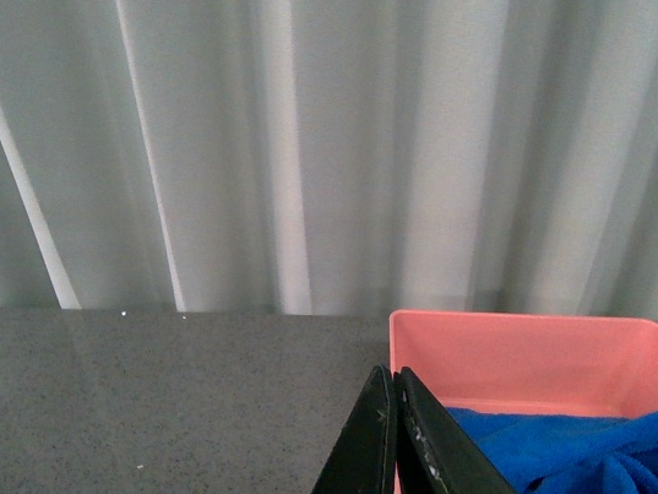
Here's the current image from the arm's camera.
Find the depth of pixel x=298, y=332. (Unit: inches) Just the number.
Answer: 23.5
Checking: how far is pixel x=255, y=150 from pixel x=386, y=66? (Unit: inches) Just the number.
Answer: 6.7
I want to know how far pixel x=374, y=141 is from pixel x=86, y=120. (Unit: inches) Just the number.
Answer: 12.8
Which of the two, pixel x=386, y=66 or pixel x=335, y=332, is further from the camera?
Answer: pixel x=335, y=332
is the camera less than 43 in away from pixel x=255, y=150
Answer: Yes
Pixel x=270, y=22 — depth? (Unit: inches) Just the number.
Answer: 19.0
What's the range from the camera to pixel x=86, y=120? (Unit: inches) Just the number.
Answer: 22.0
